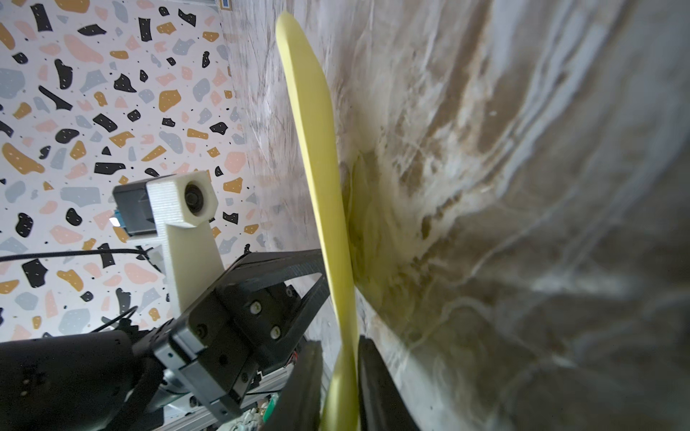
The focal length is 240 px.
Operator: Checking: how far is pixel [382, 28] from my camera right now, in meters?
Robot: approximately 0.093 meters
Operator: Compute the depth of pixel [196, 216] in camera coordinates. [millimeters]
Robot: approximately 154 millimeters
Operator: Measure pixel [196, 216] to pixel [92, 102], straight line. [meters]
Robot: approximately 0.681 meters
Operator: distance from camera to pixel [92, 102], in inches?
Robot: approximately 22.2 inches
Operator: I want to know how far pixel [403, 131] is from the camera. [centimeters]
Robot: approximately 9.4 centimeters
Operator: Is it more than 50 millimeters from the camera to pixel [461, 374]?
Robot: yes
